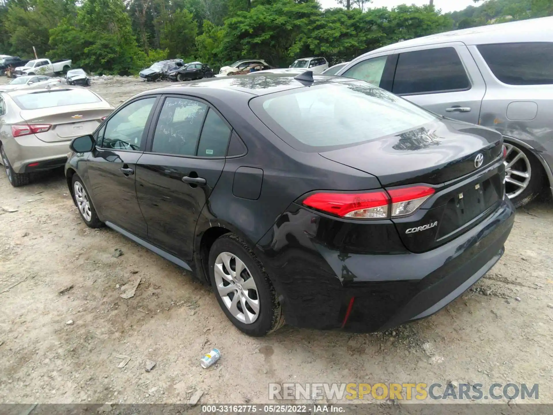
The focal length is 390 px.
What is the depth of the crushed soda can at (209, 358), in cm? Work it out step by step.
Edges: (200, 365), (219, 351)
Physical size ≈ 14.6 cm
Apparent size = √((219 − 200)² + (365 − 351)²) = 24 px
Distance from the camera = focal length × physical size / apparent size = 390 × 14.6 / 24 = 237.2 cm
